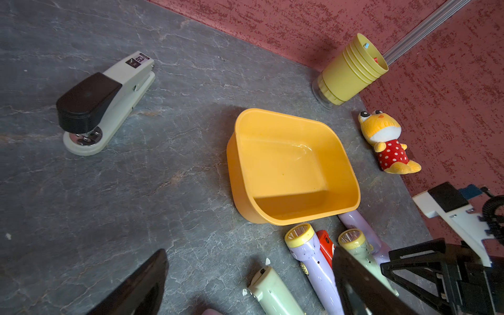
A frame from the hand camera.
To be in line with the stapler at x=95, y=107, the fingertips should slide 5.9 inches to the left.
Ignoring sideways offset, the stapler at x=95, y=107 is ahead of the fingertips along the gripper's axis by 4.4 inches.
In the gripper frame, the vertical correction needed to align with the stapler at x=95, y=107 is 2.0 inches up.
